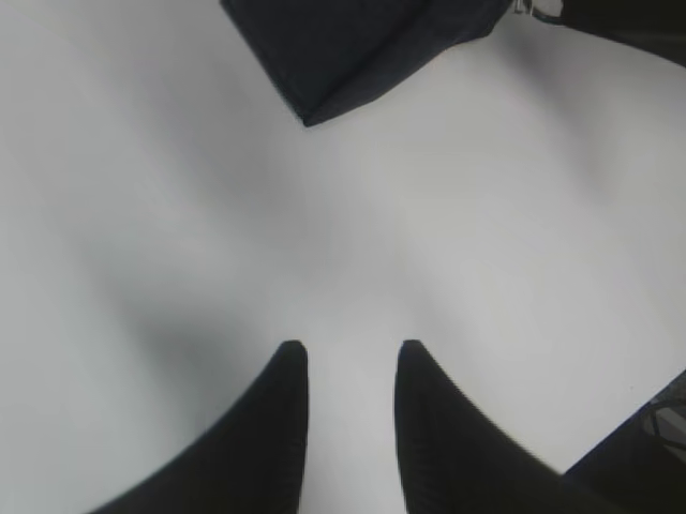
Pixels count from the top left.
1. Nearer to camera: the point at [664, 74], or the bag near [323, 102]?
The bag near [323, 102] is closer to the camera.
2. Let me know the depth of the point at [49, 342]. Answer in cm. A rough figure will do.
It's roughly 23 centimeters from the lens.
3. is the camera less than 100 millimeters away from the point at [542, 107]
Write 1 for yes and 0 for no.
0
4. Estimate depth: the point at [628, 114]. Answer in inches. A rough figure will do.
Its depth is about 12 inches.
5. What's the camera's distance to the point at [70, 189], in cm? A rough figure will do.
I'd say 23 centimeters.
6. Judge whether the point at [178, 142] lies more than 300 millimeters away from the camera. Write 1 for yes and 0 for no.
0
